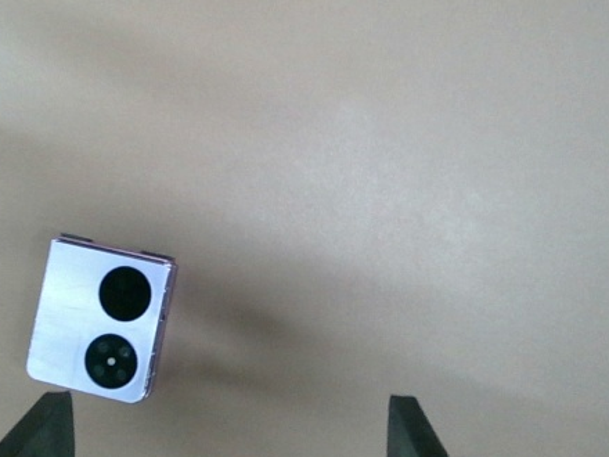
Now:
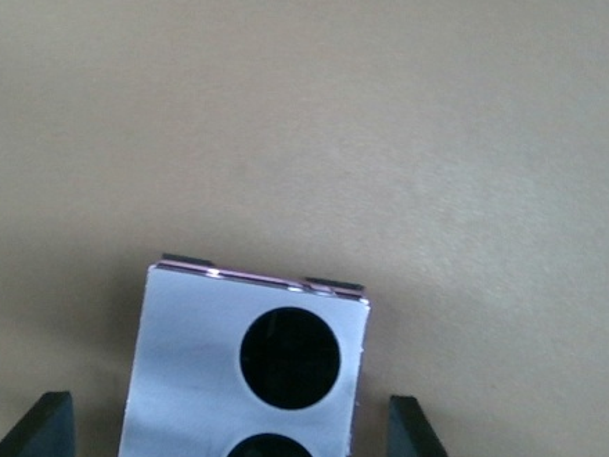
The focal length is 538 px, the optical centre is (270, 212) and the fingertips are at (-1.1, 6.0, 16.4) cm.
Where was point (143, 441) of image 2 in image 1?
[44, 336]
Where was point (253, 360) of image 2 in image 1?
[105, 294]
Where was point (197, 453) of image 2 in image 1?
[73, 343]
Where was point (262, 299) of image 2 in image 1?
[112, 261]
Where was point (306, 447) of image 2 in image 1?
[130, 342]
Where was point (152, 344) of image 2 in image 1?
[52, 283]
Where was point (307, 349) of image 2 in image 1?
[134, 290]
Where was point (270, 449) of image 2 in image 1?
[112, 342]
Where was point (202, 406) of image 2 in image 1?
[77, 318]
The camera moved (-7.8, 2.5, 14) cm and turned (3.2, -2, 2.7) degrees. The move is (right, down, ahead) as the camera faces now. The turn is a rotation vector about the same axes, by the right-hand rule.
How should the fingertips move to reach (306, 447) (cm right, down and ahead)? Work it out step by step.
Same point in image 1: (130, 342)
Lens distortion: small
Without the rotation = (130, 342) rotated by (-3.2, 2, -2.7) degrees = (155, 379)
Shift in x = 155 - 306 = -151 px
Pixels from centre = 155 - 270 = -115 px
Depth = (focal length * move right - pixels from centre * move ahead) / shift = (538 * (-7.8) - (-115) * 14) / (-151) = (-4196.4 - (-1610)) / (-151) = -2586.4 / (-151) = 17.1 cm
Right of the camera = (x - centre x) * depth / focal length = (306 - 270) * 17.1 / 538 = 1.1 cm
Down from the camera = (y - centre y) * depth / focal length = (447 - 212) * 17.1 / 538 = 7.5 cm
From the fingertips = (right, down, depth) - fingertips = (1.1, 7.5, 17.1) - (-1.1, 6.0, 16.4) = (2.2, 1.5, 0.7) cm
Between the fingers? maybe
